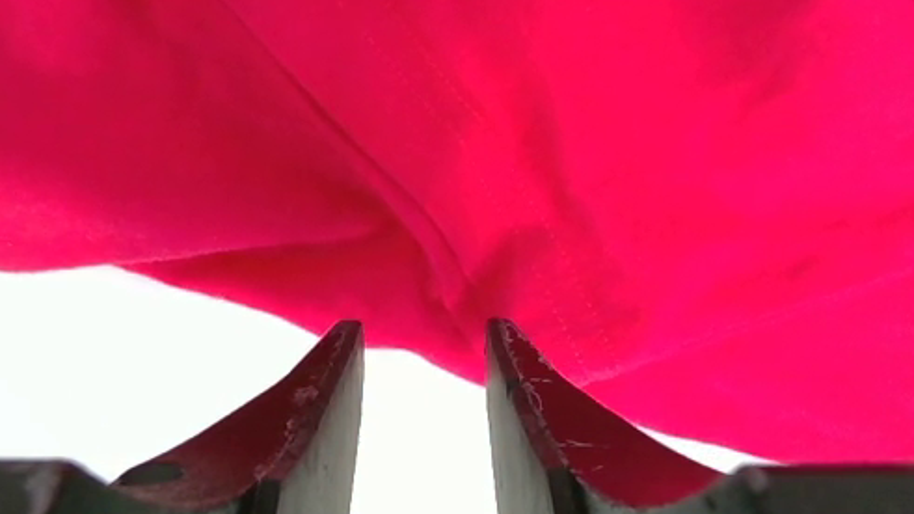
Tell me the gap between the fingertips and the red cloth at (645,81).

It measures 6.7 cm.

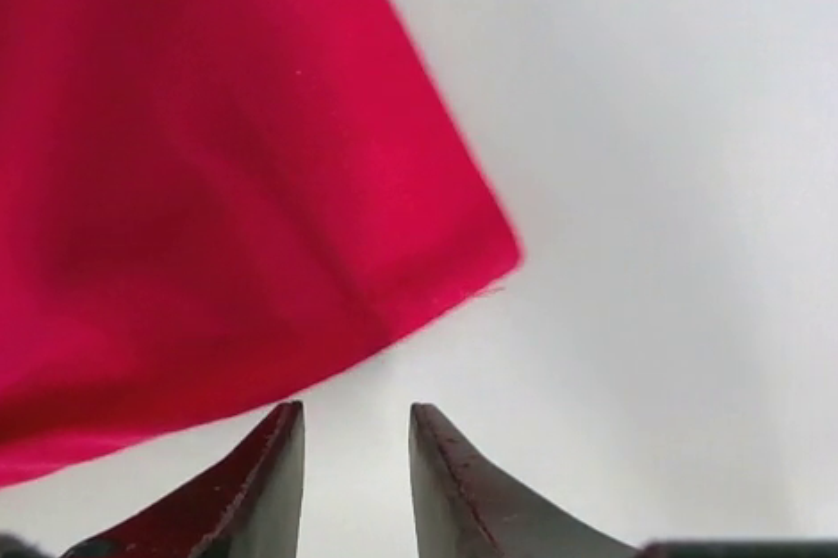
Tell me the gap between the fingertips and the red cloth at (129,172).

It measures 6.7 cm.

